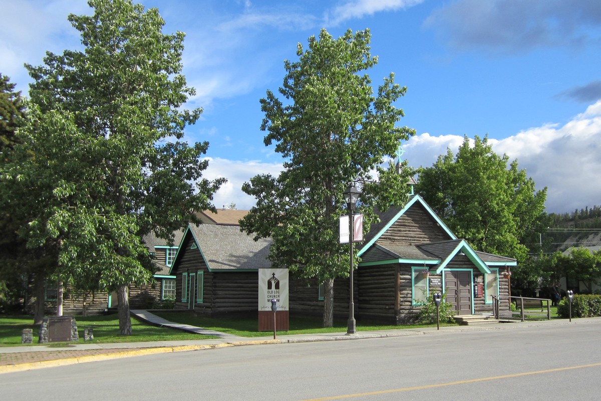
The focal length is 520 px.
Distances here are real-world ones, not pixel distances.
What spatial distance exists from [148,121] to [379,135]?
30.0 feet

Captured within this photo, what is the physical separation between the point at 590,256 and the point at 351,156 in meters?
34.7

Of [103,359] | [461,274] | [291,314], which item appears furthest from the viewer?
[291,314]

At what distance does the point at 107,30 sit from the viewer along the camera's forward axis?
20.3 metres

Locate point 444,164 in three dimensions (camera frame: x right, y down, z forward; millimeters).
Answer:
(12941, -3263, 47062)

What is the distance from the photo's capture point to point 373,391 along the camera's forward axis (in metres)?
8.02

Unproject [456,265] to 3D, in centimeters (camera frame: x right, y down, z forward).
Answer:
(756, 318, 2545)

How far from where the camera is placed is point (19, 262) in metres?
24.2

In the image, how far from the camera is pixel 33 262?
23641 millimetres

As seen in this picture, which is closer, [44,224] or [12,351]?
[12,351]

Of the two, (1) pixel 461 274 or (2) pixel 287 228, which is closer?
(2) pixel 287 228

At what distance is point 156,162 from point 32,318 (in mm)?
18154

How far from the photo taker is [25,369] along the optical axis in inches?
476

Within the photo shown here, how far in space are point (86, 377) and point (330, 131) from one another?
551 inches

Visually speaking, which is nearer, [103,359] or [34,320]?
[103,359]

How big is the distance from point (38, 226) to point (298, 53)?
12.6m

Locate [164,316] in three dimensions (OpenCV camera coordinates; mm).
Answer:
(-8076, 6861, 30984)

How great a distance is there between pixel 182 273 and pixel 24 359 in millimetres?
21865

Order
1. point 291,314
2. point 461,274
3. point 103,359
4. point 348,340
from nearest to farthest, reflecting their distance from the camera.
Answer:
point 103,359 → point 348,340 → point 461,274 → point 291,314

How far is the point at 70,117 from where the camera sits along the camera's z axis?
18641mm

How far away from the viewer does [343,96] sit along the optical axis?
2156 cm

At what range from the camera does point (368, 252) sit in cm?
2583

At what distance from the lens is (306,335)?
19.2 meters
